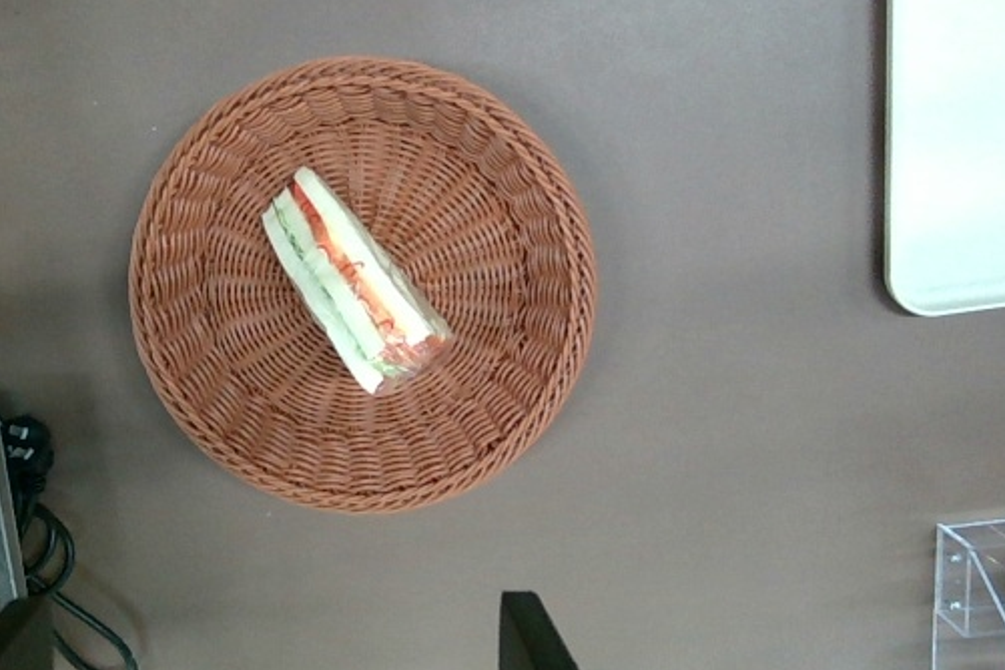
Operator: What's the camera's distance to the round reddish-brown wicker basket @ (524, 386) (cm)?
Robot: Close to 51.6 cm.
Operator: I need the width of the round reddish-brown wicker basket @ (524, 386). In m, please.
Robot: Best guess: 0.292 m.
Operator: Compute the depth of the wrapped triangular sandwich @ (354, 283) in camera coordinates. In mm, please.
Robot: Looks like 461 mm.
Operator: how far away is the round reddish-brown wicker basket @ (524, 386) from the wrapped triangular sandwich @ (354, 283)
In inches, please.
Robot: It's about 5.5 in.
